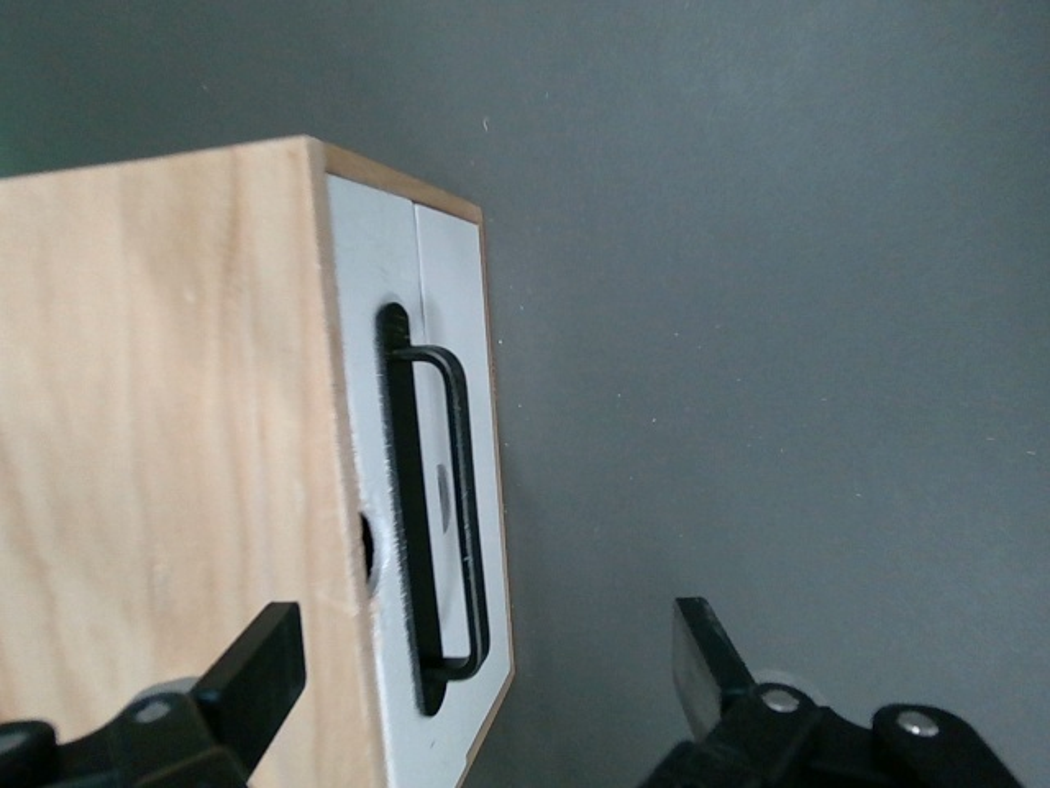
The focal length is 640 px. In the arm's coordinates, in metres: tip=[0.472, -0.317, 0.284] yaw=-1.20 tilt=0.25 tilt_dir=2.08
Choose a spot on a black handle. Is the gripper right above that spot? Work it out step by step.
Black handle: at (438, 668)
Spot straight below the gripper: (617, 439)
Error right in the image ≈ -0.072 m
Error up in the image ≈ -0.092 m
Image right, in the arm's axes = (cos(yaw), sin(yaw)) = (cos(-1.20), sin(-1.20)) = (0.362, -0.932)
Image up, in the arm's axes = (-sin(yaw), cos(yaw)) = (0.932, 0.362)
Move = error right × image right + error up × image up = -0.072 × (0.362, -0.932) + (-0.092) × (0.932, 0.362) = (-0.112, 0.034) m
New position = tip + move = (0.472, -0.317) + (-0.112, 0.034) = (0.360, -0.283) m
Length of the move = √((-0.112)² + 0.034²) = 0.117 m
Lined up (within 0.02 m)? 0.117 ≥ 0.02, so no
